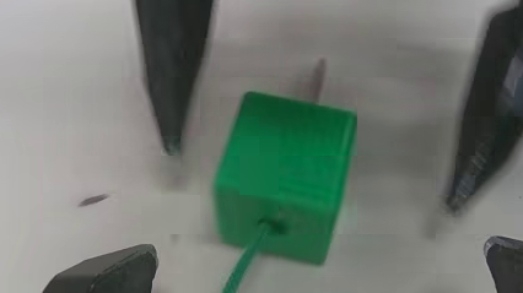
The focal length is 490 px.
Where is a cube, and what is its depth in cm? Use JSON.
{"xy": [285, 162], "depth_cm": 10.9}
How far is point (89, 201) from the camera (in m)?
0.127
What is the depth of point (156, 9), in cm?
11.2
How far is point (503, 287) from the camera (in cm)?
9.2
